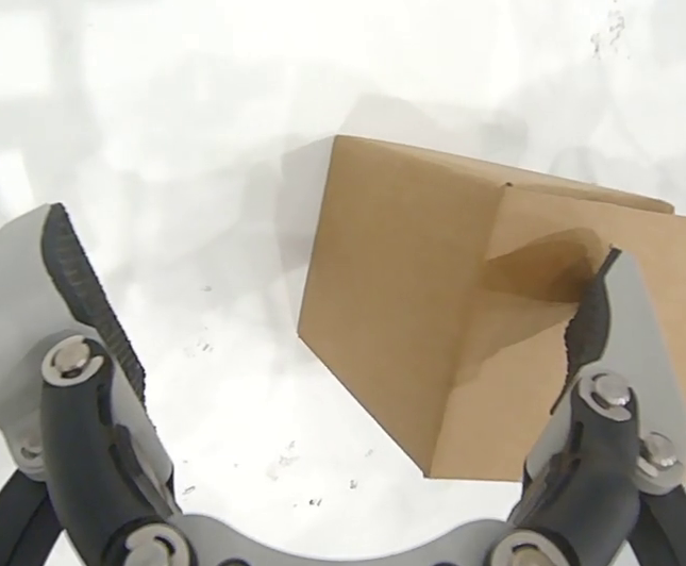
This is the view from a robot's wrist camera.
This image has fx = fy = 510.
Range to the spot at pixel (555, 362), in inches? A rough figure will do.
5 in.
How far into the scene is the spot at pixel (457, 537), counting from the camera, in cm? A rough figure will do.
7 cm.
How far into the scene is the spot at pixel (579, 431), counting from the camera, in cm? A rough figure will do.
8 cm.
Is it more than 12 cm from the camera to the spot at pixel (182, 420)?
Yep.
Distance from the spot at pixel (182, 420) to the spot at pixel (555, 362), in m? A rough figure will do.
0.13 m.
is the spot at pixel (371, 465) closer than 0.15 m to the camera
Nope.
